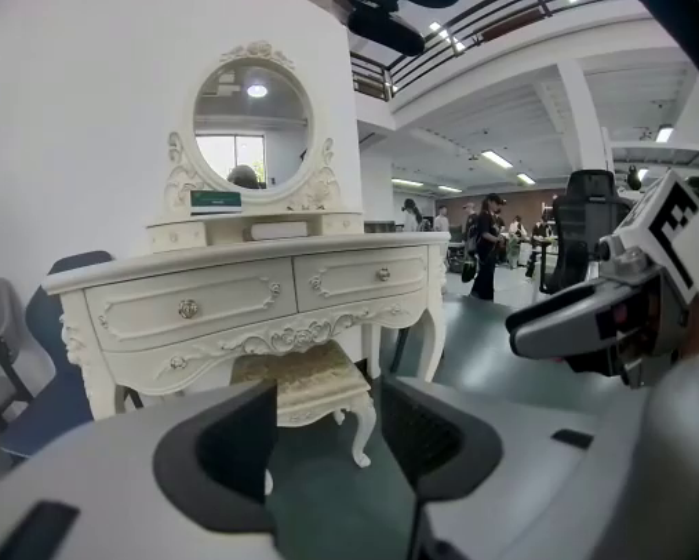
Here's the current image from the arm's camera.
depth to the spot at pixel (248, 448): 6.3 cm
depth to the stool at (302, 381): 47.4 cm
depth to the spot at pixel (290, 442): 67.3 cm
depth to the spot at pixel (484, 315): 181.3 cm
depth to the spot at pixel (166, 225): 43.4 cm
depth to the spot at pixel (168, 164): 46.9 cm
